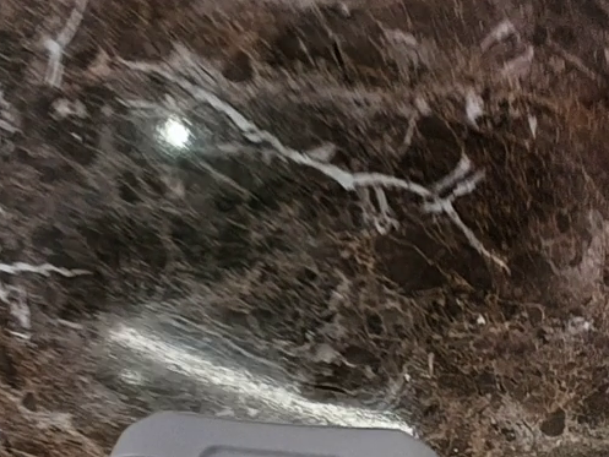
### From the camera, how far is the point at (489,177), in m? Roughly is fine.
Around 0.19 m.

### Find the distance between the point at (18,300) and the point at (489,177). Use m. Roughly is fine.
Around 0.30 m.

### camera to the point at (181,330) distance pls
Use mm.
Around 218 mm.

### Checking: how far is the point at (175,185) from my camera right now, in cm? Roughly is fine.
Around 22 cm.

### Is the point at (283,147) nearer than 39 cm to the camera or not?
Yes.

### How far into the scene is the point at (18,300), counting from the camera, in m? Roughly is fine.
Around 0.24 m.

